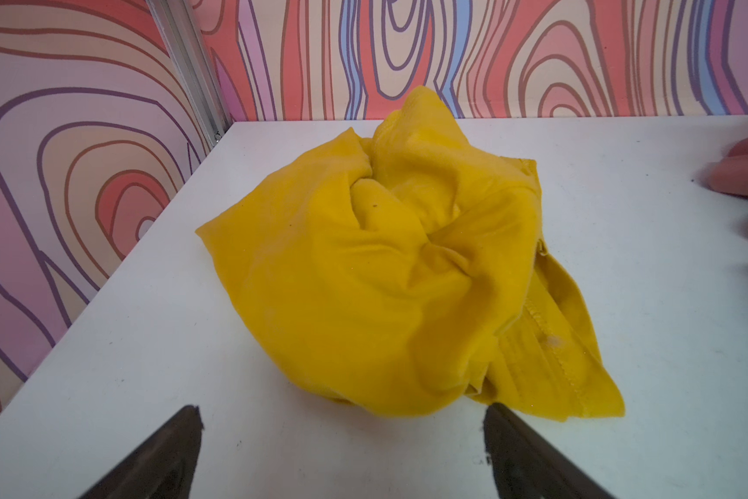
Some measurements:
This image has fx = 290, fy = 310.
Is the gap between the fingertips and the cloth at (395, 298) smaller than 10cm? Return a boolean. true
